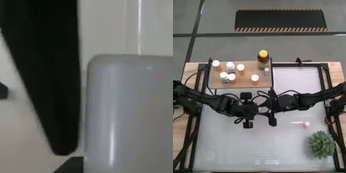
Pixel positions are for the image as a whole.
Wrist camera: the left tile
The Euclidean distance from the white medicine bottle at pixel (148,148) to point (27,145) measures 25.5 cm.
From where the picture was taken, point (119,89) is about 7.9 cm away.
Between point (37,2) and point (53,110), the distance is 2.4 cm.
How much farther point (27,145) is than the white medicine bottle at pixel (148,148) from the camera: 24.3 cm.
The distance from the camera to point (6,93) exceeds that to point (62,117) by 26.2 cm.
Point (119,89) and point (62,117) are 1.6 cm apart.
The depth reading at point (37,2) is 7.9 cm.
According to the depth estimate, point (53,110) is 8.3 cm from the camera.
